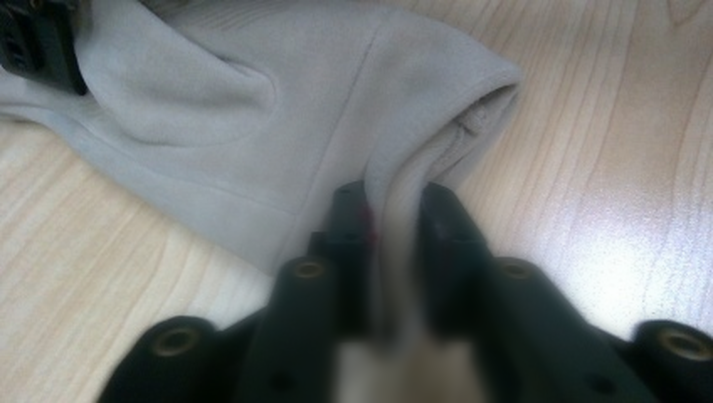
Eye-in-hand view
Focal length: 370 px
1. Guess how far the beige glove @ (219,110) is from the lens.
The beige glove @ (219,110) sits about 13.5 cm away.
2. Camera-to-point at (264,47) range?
About 13.6 cm.
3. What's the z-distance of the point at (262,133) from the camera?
Depth: 12.7 cm.
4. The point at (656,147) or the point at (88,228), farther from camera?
That would be the point at (88,228).
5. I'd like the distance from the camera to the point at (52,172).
Estimated at 15.3 cm.
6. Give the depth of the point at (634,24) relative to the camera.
That's 12.5 cm.
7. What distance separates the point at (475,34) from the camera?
Estimated at 13.6 cm.
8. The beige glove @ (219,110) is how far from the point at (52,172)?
Roughly 8.3 cm in a straight line.
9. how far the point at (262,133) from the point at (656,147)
That's roughly 12.4 cm.
